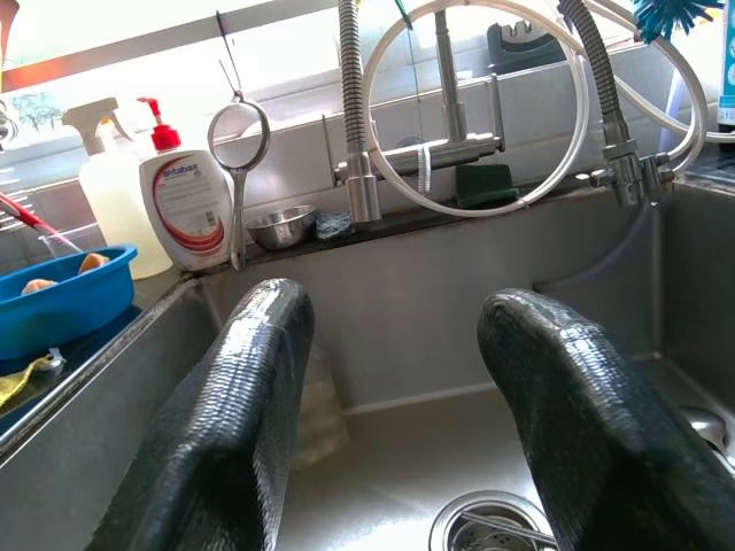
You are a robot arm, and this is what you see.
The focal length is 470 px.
1. How far away does the spot at pixel <393, 164> sit from the point where this was shot?
498 mm
2. depth of the spot at pixel <561, 245>
513 mm
3. What's the distance from my viewpoint to the spot at pixel <155, 230>?
515 mm
4. What's the depth of the spot at pixel <116, 424> in this frame?
341 mm
5. Checking: how far is the spot at pixel <72, 235> from my camera right now?
542 mm
6. Is it the spot at pixel <201, 158> or the spot at pixel <43, 412> that's closer to the camera?
the spot at pixel <43, 412>
7. I want to know how far the spot at pixel <72, 235> is from the spot at pixel <201, 158>.
192 mm
